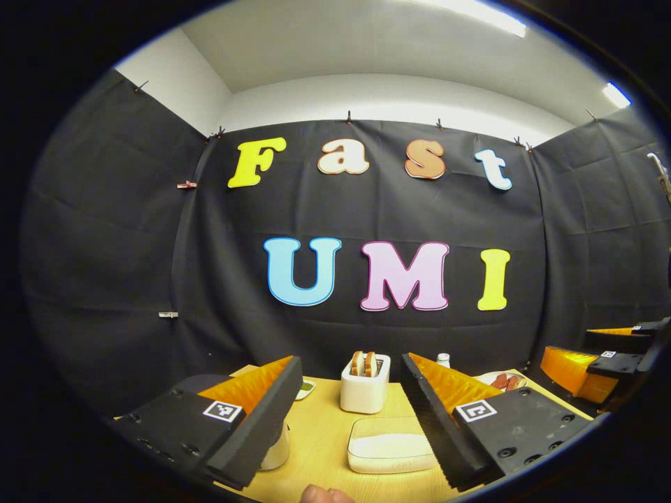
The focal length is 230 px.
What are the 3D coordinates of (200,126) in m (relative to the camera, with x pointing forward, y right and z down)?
(1.278, -1.102, -1.131)

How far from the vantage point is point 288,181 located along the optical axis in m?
0.992

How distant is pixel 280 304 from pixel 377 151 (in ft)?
2.956

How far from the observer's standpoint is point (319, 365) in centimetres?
83.3

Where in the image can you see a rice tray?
(390, 453)

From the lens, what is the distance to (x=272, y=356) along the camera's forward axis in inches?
33.69

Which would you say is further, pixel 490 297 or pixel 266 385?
pixel 490 297

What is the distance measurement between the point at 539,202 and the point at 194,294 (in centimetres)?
179.7

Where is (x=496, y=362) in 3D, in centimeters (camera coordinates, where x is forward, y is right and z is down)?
(64.4, 66.5, 53.6)

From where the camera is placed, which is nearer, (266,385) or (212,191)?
(266,385)

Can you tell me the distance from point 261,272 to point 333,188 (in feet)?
1.727

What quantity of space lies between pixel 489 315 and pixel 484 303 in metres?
0.064

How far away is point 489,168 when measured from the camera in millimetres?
803

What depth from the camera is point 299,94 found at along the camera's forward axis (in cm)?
120.3

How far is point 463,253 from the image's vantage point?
790mm

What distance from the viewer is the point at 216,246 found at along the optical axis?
96.9 cm

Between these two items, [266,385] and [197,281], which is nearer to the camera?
[266,385]

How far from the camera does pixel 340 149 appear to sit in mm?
986
